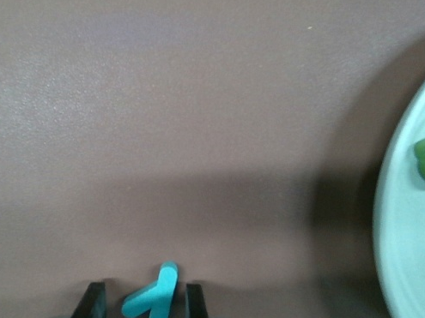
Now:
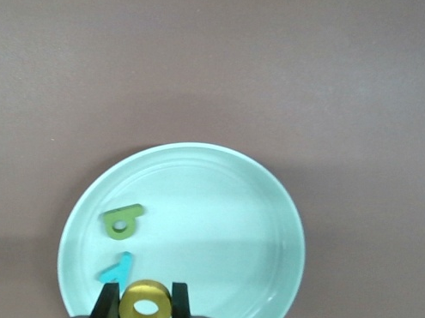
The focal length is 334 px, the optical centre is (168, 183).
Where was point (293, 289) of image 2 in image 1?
out of view
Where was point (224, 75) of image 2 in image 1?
out of view
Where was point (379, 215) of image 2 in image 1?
out of view
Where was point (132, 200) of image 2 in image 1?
out of view
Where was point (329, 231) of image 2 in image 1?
out of view
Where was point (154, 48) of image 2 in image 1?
out of view
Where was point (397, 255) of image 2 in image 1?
out of view
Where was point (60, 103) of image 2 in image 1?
out of view
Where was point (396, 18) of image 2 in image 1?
out of view
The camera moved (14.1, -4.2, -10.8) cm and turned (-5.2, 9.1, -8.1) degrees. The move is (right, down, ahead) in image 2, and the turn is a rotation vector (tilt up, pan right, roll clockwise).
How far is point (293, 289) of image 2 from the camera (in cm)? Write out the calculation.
Same point in image 1: out of view, so can't triangulate
Estimated depth: about 28.0 cm
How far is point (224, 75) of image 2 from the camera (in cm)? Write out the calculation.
Same point in image 1: out of view, so can't triangulate
Estimated depth: about 26.5 cm
